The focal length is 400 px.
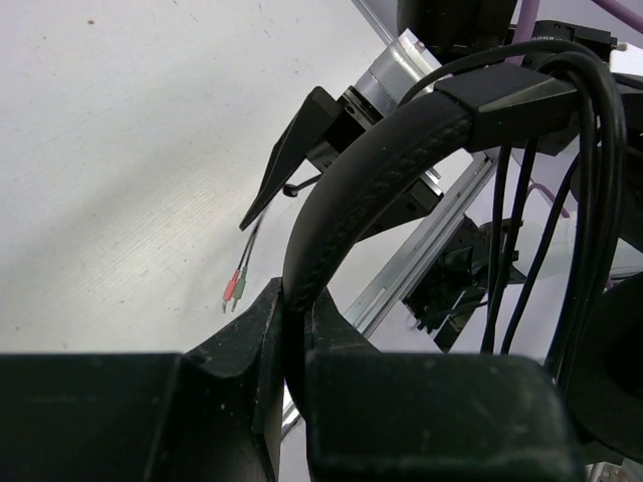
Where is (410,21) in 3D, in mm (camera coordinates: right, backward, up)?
(59, -240, 137)

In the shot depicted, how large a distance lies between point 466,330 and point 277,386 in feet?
1.965

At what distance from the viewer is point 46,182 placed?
1.365 ft

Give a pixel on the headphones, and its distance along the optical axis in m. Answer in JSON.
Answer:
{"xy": [352, 200], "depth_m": 0.097}

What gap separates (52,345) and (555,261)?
1.798 ft

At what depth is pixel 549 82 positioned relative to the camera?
9.1 centimetres

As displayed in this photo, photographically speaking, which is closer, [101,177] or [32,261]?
[32,261]

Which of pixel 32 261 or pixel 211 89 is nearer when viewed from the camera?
pixel 32 261

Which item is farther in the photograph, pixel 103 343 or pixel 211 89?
pixel 211 89

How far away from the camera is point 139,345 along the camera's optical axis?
1.387ft

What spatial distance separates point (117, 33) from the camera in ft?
1.574

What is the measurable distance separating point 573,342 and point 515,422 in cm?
9.9

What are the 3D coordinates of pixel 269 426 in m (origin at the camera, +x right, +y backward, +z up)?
(-0.009, -0.084, -0.039)

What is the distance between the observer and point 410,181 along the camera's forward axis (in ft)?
0.315

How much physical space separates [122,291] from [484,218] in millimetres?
583

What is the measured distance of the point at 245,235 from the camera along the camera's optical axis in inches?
19.63

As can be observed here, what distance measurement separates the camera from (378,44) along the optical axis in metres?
0.665

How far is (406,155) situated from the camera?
3.65 inches

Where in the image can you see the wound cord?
[241, 271]
